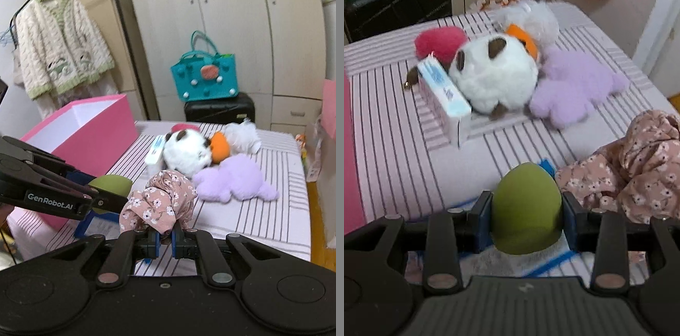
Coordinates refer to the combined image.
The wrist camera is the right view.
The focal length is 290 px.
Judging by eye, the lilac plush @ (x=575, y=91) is 0.262 m from the camera.
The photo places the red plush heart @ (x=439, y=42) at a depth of 0.283 m.
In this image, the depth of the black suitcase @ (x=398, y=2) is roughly 0.678 m.
